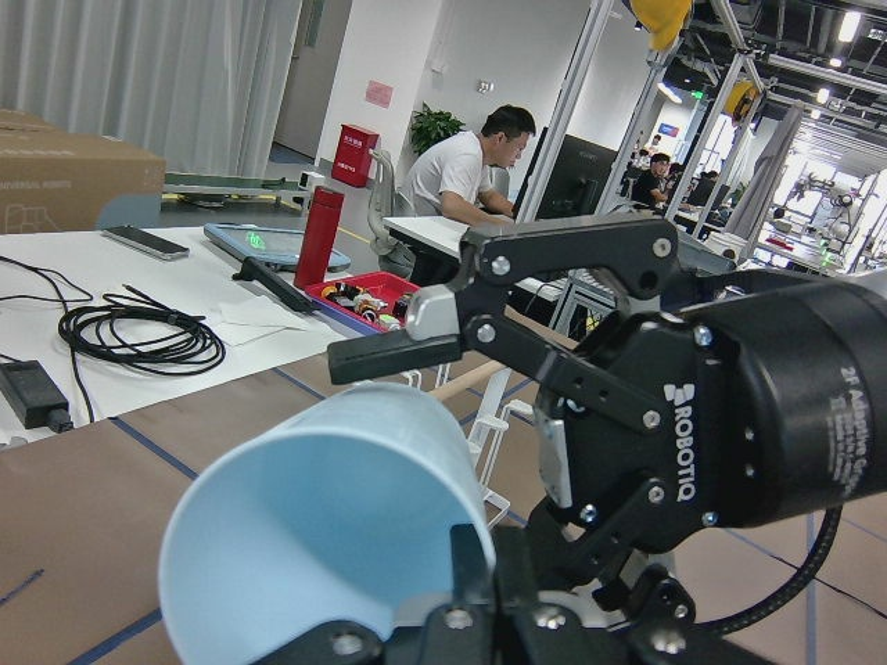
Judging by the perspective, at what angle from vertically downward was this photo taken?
approx. 69 deg
